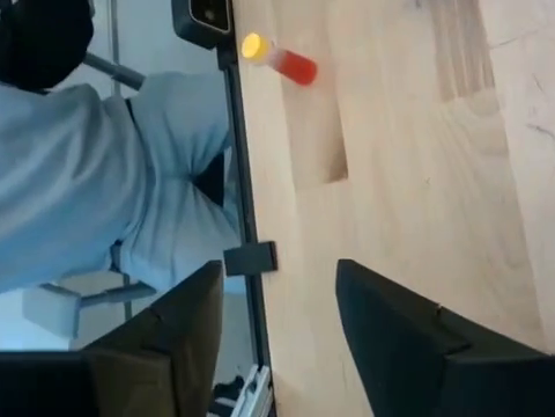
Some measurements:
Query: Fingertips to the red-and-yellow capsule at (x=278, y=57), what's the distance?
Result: Right now, the red-and-yellow capsule at (x=278, y=57) is 7.5 in from the gripper tips.
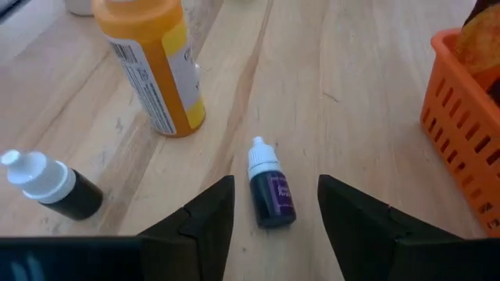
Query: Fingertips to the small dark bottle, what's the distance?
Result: Right now, the small dark bottle is 0.5 in from the gripper tips.
